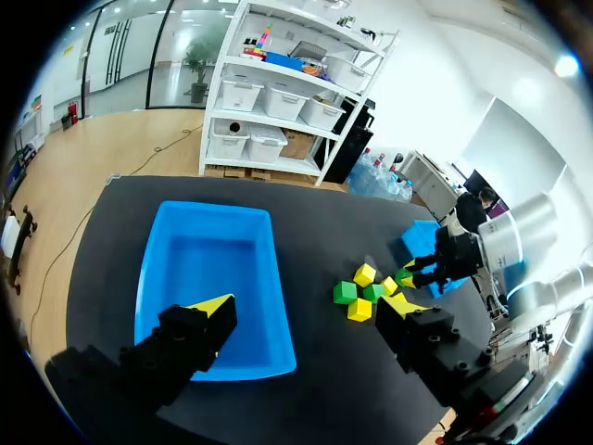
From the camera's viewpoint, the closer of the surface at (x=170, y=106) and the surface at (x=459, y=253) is the surface at (x=459, y=253).
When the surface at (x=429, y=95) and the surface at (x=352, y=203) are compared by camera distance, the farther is the surface at (x=429, y=95).
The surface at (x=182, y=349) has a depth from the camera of 5 centimetres.
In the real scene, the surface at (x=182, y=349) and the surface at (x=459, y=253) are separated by 40 centimetres, point to point.
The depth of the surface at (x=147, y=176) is 32 centimetres.
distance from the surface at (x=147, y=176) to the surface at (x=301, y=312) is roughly 42 centimetres
